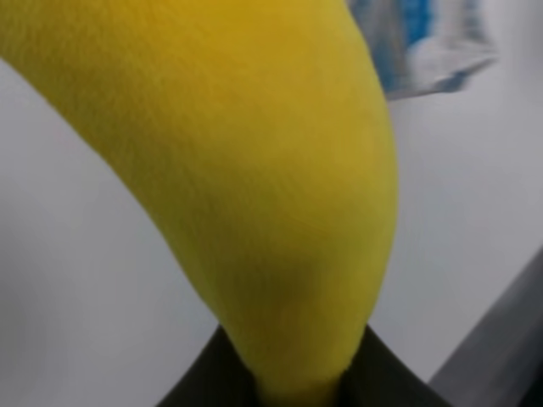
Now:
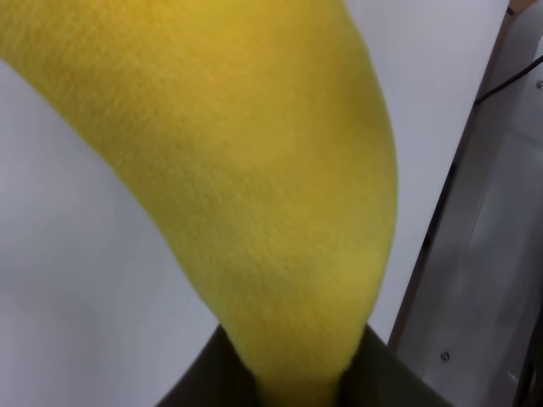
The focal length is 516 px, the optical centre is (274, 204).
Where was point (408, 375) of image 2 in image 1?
on the gripper
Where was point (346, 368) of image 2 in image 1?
on the gripper
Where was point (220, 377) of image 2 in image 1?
on the gripper
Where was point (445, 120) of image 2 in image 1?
out of view
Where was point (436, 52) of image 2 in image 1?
out of view
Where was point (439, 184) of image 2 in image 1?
out of view
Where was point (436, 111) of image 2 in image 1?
out of view
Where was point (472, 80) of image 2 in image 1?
out of view
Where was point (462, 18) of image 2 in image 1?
out of view
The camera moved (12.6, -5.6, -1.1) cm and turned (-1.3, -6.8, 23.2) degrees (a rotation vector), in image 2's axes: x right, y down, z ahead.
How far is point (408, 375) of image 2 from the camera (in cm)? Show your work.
In image 1: it moves with the camera, so can't triangulate
Depth ≈ 8.4 cm
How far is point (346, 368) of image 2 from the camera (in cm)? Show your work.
In image 1: it moves with the camera, so can't triangulate
Depth ≈ 9.2 cm
